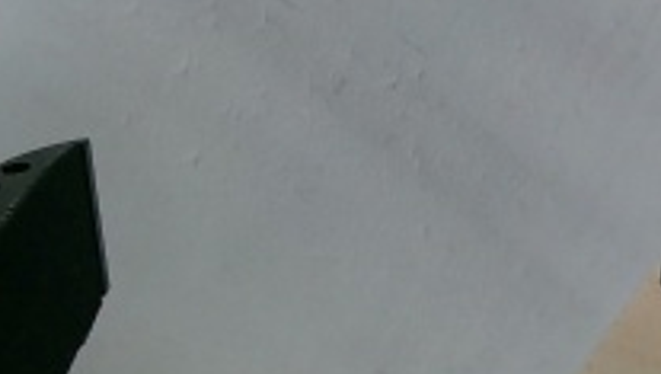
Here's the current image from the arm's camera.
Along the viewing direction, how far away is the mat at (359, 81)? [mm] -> 261 mm.
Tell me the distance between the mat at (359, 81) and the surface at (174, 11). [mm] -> 73 mm.
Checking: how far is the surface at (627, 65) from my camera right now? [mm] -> 266 mm.
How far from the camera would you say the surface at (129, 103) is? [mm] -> 258 mm.
